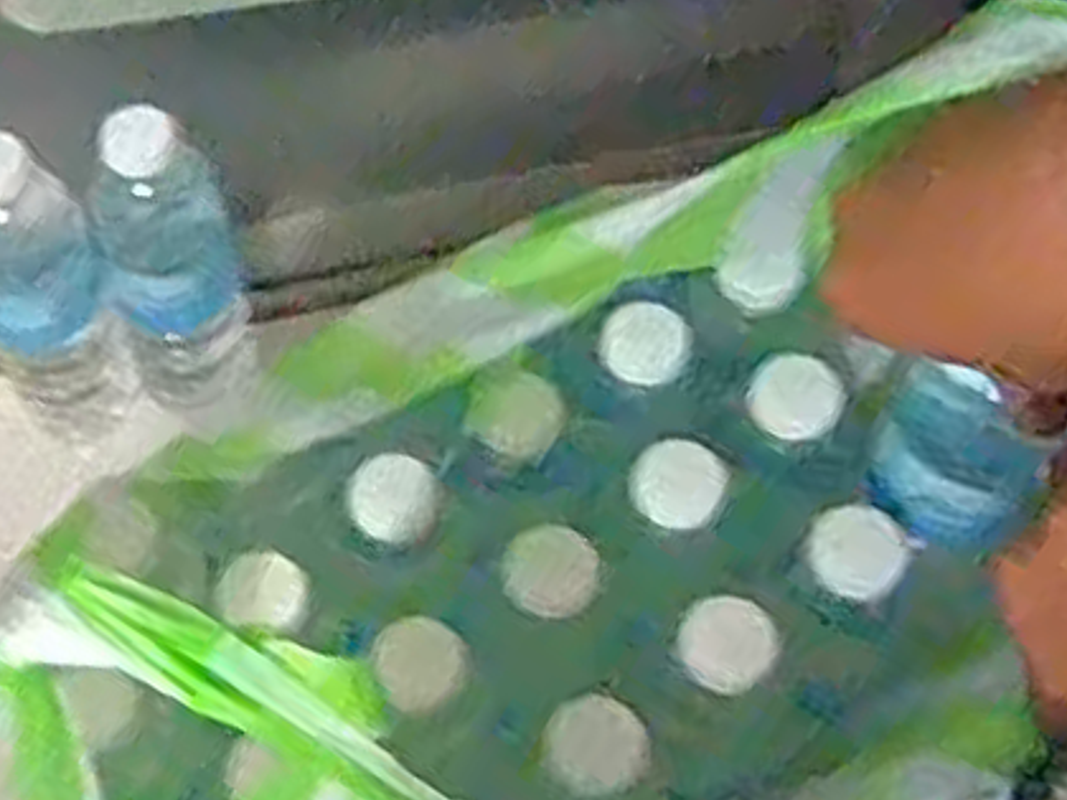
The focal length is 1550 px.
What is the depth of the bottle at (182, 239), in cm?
73.7
